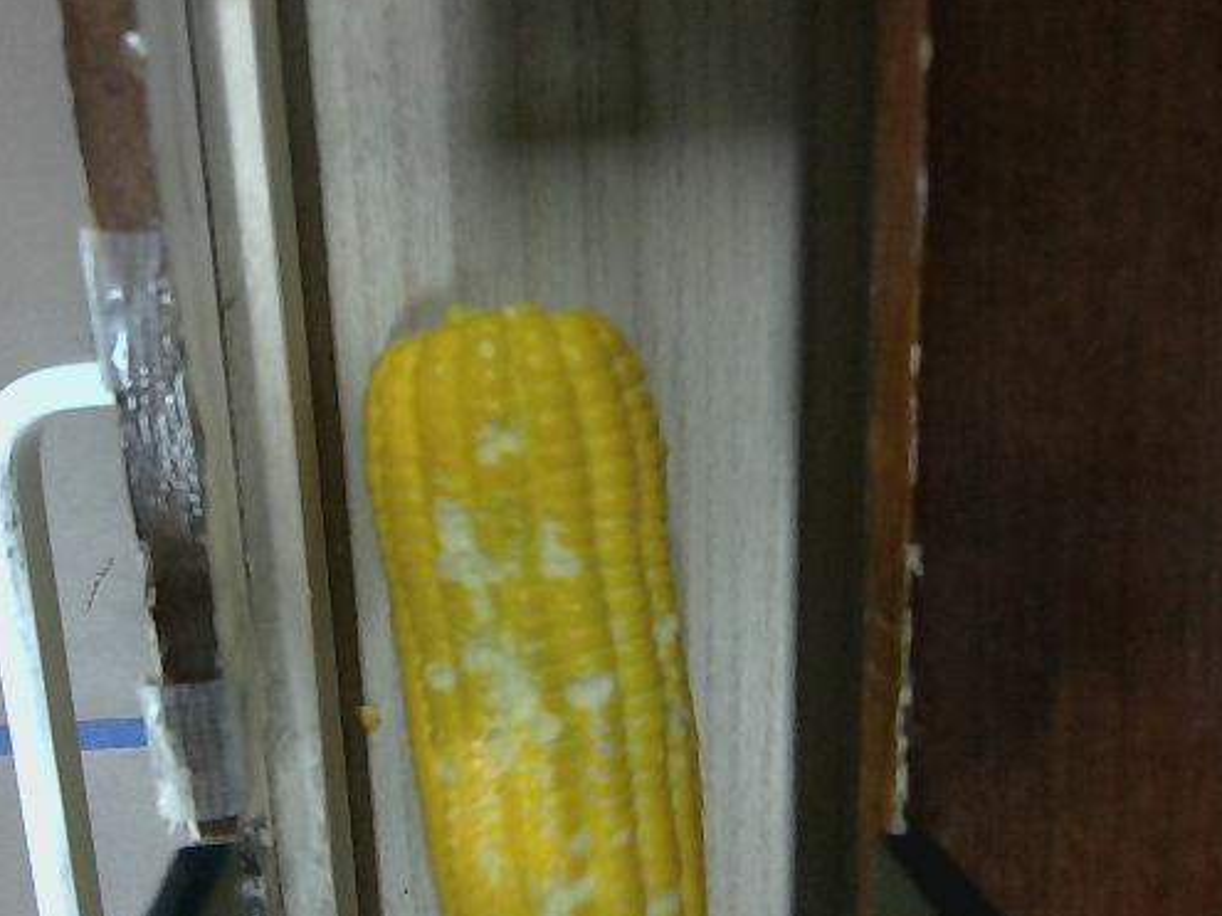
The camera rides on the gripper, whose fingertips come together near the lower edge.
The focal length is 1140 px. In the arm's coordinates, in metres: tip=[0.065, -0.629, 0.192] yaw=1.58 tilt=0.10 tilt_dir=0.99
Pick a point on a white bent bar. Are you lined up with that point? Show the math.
White bent bar: pixel (11, 497)
Spot straight below the gripper: (525, 799)
Error right in the picture ≈ -0.082 m
Error up in the picture ≈ 0.049 m
Picture right, in the arm's axes = (cos(yaw), sin(yaw)) = (cos(1.58), sin(1.58)) = (-0.009, 1.000)
Picture up, in the arm's axes = (-sin(yaw), cos(yaw)) = (-1.000, -0.009)
Move = error right * picture right + error up * picture up = -0.082 * (-0.009, 1.000) + 0.049 * (-1.000, -0.009) = (-0.048, -0.082) m
Target = tip + move = (0.065, -0.629) + (-0.048, -0.082) = (0.017, -0.711) m
Length of the move = sqrt((-0.048)^2 + (-0.082)^2) = 0.095 m
Lined up (within 0.02 m)? 0.095 >= 0.02, so no
